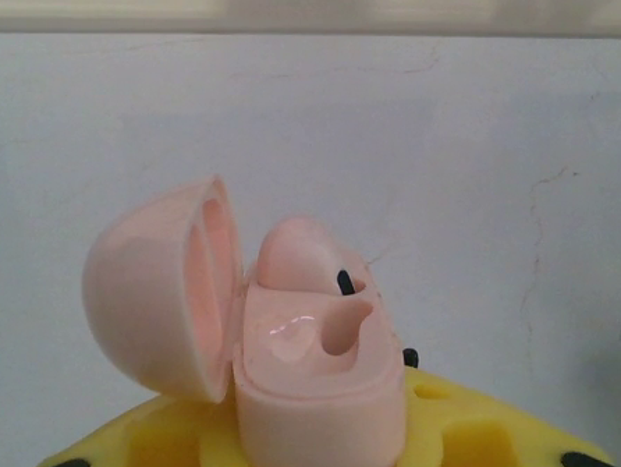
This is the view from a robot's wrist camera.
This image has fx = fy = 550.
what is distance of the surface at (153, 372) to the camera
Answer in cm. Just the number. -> 6.5
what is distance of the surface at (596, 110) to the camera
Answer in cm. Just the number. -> 56.6
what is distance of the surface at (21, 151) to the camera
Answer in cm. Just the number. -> 37.3
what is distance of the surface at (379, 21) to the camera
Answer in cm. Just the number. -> 60.4
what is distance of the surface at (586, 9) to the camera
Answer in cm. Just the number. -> 69.2
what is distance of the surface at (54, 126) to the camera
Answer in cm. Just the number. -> 39.5
